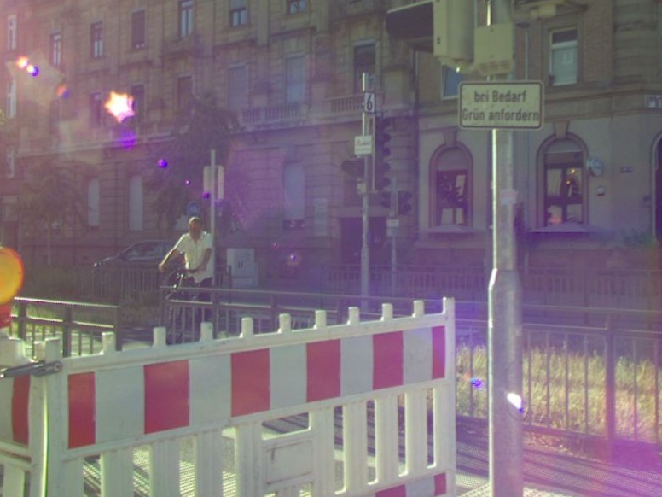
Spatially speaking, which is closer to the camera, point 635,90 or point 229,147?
point 635,90

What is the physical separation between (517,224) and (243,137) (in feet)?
42.9

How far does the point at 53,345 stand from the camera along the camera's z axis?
11579 mm

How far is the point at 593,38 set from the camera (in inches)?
1117

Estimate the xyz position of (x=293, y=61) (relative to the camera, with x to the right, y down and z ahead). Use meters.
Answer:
(-1.63, -7.74, 35.88)

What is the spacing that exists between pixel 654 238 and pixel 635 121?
3.60 metres

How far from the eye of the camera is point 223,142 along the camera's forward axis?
32028mm

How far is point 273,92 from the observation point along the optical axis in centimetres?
3642

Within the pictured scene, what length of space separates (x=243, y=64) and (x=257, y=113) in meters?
2.81

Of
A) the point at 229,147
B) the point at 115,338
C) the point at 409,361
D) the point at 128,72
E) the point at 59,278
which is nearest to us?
the point at 409,361

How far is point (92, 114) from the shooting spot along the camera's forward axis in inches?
1742

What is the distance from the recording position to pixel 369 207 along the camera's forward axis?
33.7m

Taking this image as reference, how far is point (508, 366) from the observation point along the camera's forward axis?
9701mm

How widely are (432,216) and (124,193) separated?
1740 centimetres

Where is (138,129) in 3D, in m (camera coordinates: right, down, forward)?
(-9.33, -5.58, 40.33)

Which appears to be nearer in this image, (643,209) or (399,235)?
(643,209)

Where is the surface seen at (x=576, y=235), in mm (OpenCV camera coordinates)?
(7972, -433, 28938)

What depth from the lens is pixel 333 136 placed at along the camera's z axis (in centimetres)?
3416

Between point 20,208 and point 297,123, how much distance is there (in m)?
14.2

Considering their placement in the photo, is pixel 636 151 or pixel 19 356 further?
pixel 636 151

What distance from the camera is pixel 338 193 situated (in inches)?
1349

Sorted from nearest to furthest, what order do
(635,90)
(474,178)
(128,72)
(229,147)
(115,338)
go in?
(115,338) < (635,90) < (474,178) < (229,147) < (128,72)

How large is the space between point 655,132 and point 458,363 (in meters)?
20.3
